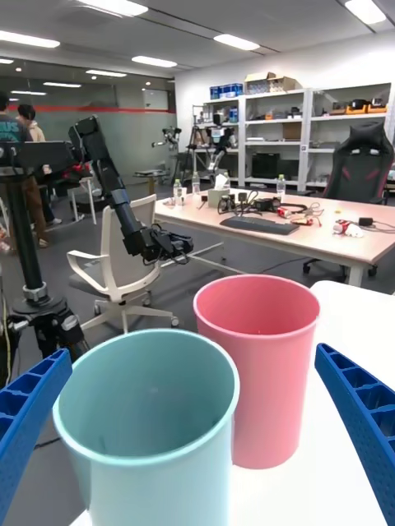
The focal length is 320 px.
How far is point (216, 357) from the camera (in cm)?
33.3
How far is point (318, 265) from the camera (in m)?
3.17
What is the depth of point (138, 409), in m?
0.37
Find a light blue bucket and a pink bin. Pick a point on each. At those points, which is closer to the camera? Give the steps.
Light blue bucket: pixel (141, 428), depth ≈ 37.8 cm
Pink bin: pixel (244, 325), depth ≈ 51.0 cm
Comparison: 37.8 < 51.0
Answer: light blue bucket
